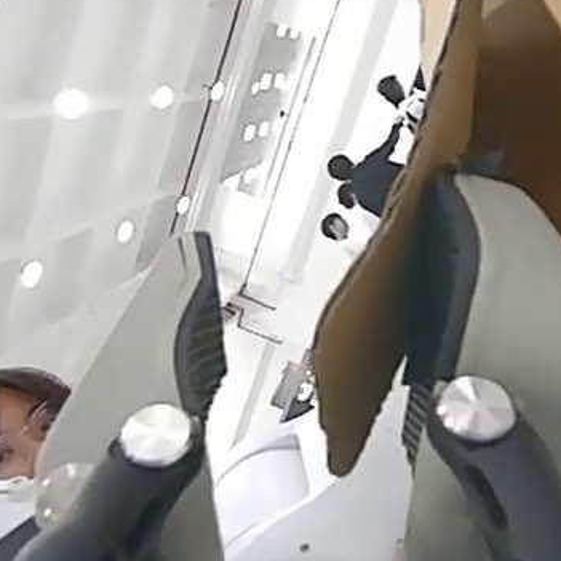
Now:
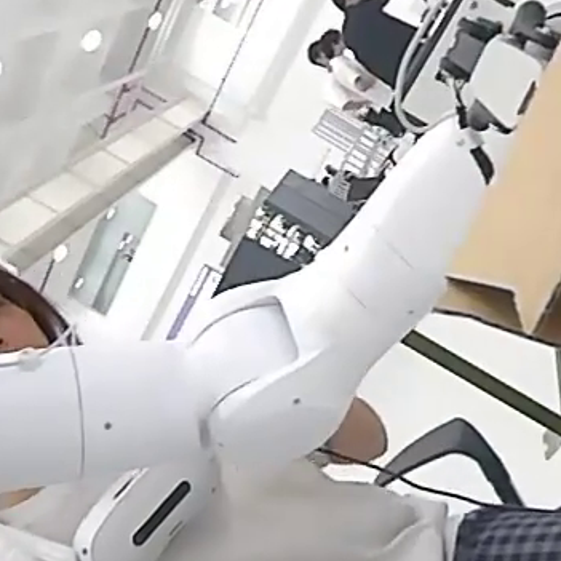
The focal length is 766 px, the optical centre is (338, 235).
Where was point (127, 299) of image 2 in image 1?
hidden
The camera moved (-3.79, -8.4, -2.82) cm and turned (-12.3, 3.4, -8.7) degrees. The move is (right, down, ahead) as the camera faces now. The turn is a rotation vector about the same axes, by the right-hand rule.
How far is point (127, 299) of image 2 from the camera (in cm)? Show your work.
Match in image 1: hidden, so can't triangulate
Depth by eye: about 622.1 cm
